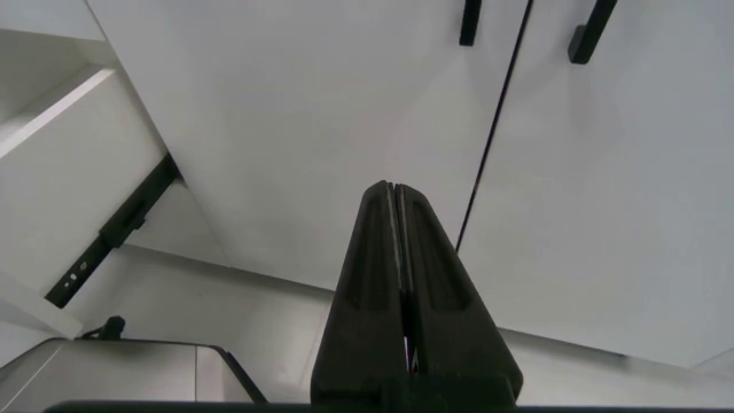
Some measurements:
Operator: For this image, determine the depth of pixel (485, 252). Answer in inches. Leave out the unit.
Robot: 21.8
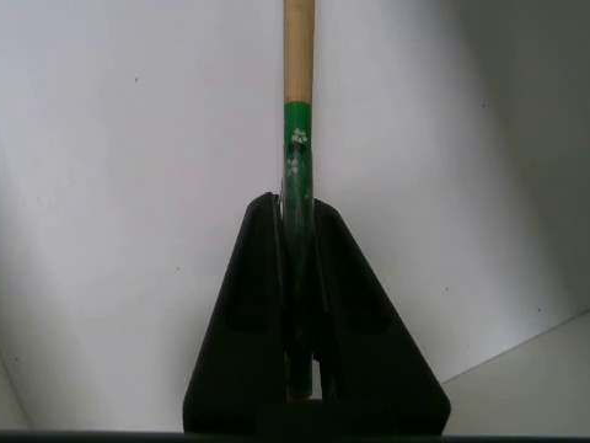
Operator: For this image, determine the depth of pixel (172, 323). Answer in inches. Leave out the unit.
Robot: 6.7
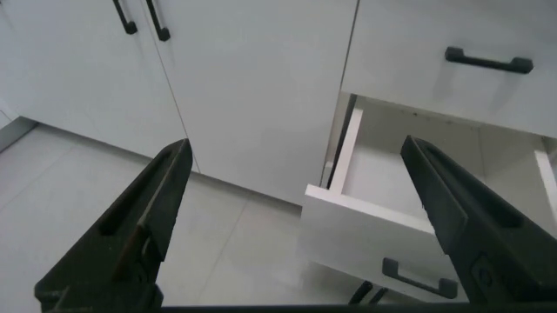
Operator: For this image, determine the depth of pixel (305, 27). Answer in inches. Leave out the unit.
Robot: 18.2
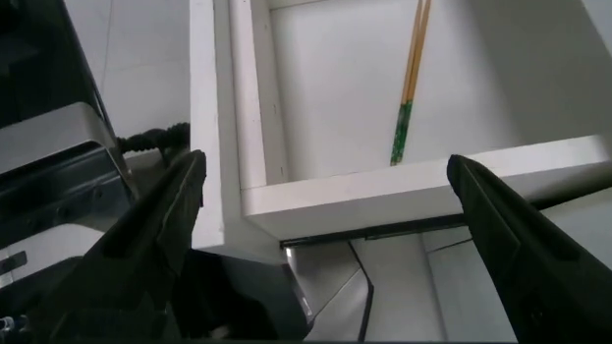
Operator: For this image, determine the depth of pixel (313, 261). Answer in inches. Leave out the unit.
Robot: 18.4
